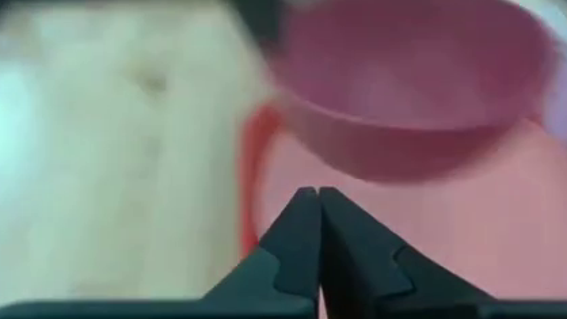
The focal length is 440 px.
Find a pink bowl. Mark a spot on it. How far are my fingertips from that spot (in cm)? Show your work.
Where the fingertips would meet: at (321, 214), depth ≈ 10.9 cm
Pink bowl: at (411, 65), depth ≈ 25.5 cm
Forward = object depth - fingertip depth = 25.5 - 10.9 = 14.6 cm
Right of the fingertips ≈ 6.6 cm
Down from the fingertips ≈ -6.1 cm
Straight-line distance = √(forward² + right² + down²) = √(14.6² + 6.6² + (-6.1)²) = 17.1 cm
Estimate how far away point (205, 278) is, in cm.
29.6
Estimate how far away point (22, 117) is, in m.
0.416
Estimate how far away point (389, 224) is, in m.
0.316
